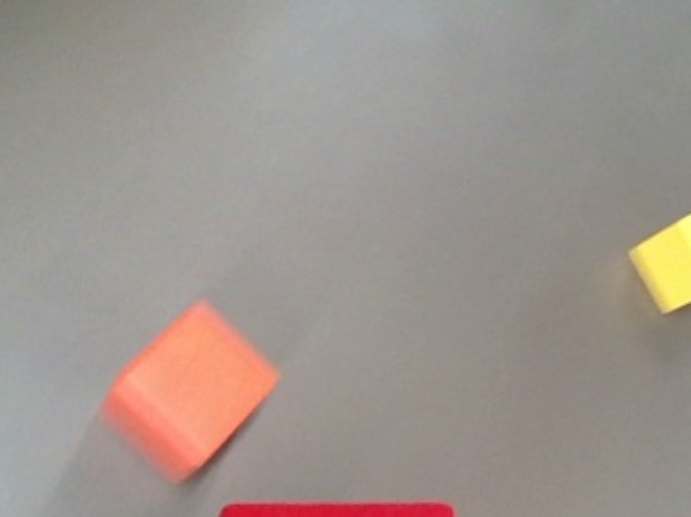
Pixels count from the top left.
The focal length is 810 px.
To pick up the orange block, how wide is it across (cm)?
6.5cm
